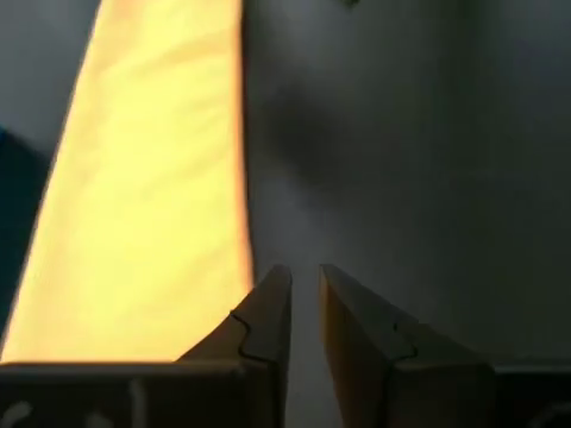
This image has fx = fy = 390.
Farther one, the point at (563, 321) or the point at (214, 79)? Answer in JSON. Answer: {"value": "point at (214, 79)"}
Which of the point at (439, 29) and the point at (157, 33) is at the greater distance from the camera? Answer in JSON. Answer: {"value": "point at (157, 33)"}
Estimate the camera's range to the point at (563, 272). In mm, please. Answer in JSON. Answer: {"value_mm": 184}
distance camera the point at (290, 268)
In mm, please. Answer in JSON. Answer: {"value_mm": 219}
